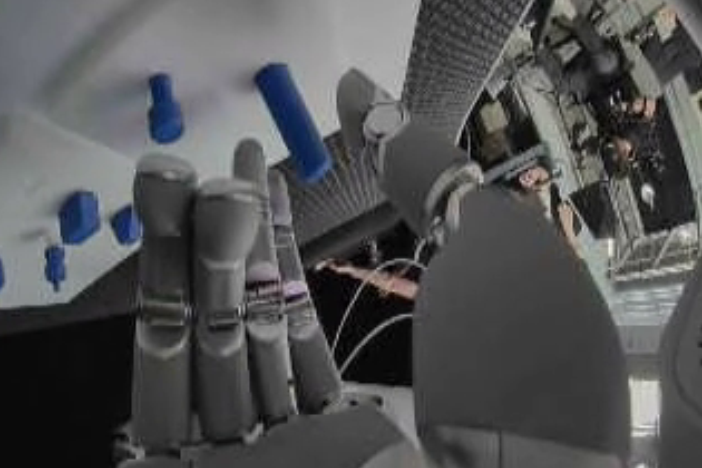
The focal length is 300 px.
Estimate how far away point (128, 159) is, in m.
0.126
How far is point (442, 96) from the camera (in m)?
0.275
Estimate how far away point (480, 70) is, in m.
0.252
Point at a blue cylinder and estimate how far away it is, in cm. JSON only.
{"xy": [290, 121], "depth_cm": 12.2}
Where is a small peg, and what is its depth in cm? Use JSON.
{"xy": [163, 108], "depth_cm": 9.0}
